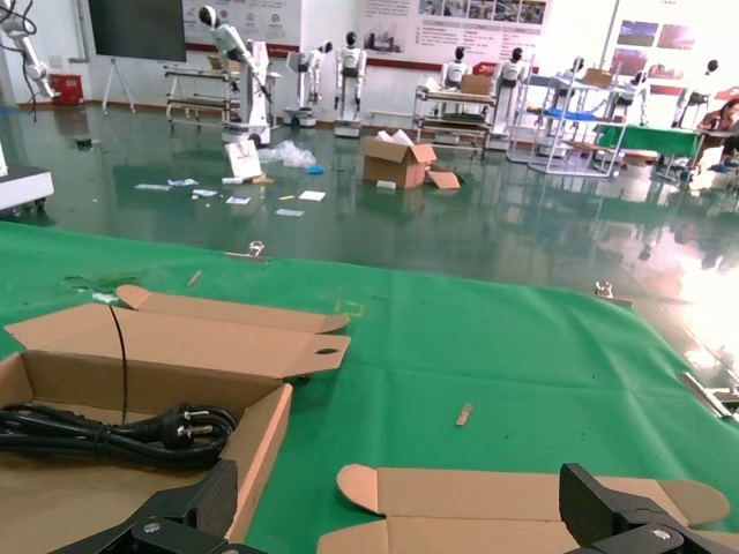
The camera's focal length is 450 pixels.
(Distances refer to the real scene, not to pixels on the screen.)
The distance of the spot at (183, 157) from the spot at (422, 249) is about 2.90 m.
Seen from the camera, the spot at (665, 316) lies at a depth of 2.47 m.
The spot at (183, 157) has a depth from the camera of 4.56 m.
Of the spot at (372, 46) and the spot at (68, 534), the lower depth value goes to the spot at (68, 534).
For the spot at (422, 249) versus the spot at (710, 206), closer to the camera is the spot at (422, 249).
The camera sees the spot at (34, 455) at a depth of 0.35 m.
